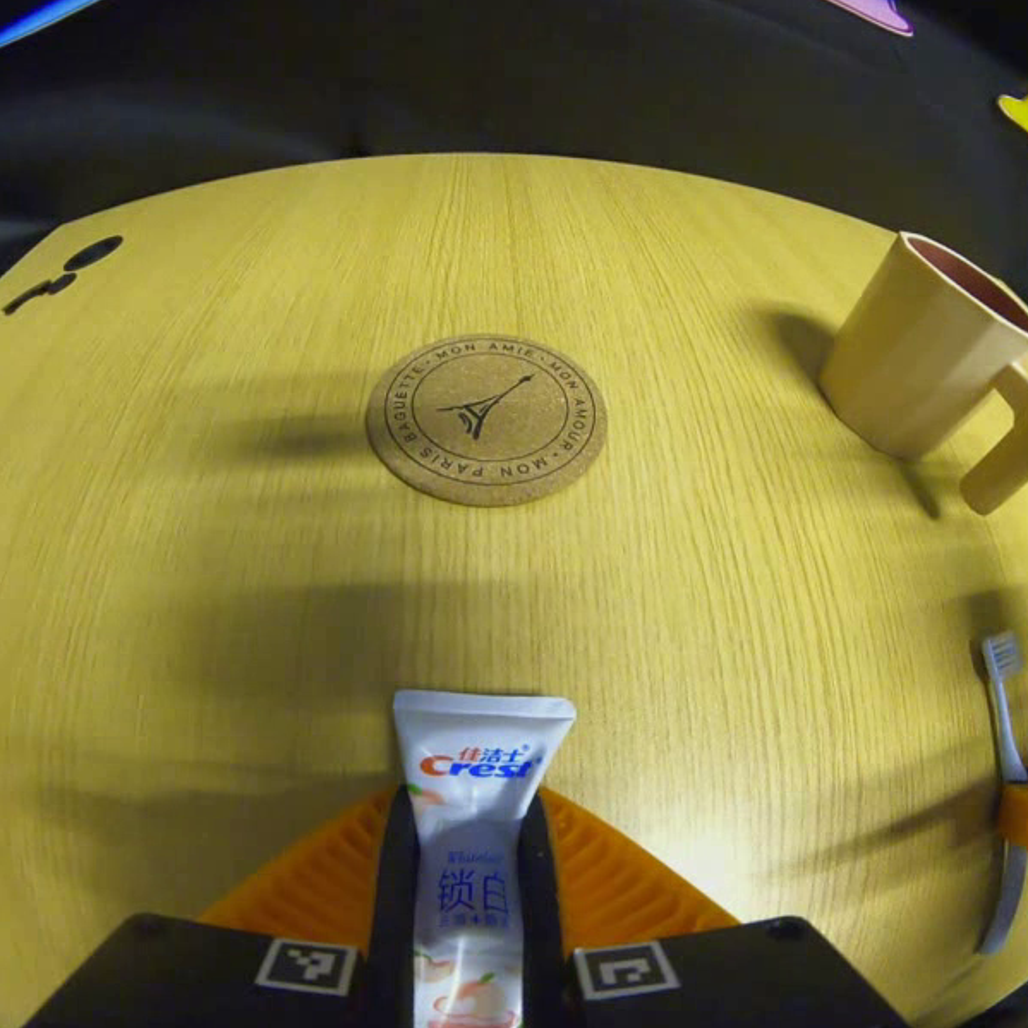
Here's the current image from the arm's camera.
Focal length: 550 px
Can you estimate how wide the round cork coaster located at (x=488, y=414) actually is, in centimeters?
9.2 centimeters.
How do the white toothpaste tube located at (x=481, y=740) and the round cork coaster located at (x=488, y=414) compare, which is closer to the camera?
The white toothpaste tube.
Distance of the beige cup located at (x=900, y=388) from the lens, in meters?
0.161 meters.
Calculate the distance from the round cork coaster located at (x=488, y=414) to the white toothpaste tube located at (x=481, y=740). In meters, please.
0.135 meters.
